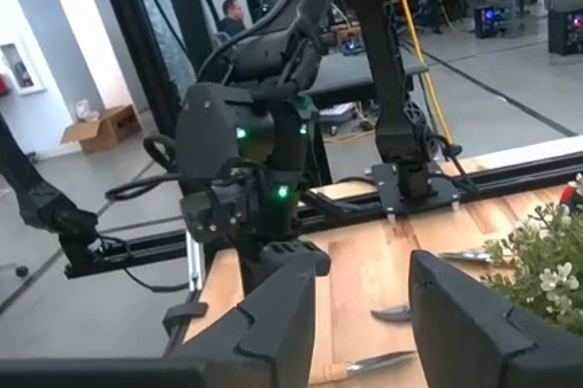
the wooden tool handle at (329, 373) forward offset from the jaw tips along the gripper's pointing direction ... 27 cm
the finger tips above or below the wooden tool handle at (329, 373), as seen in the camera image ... above
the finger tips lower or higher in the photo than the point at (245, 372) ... higher
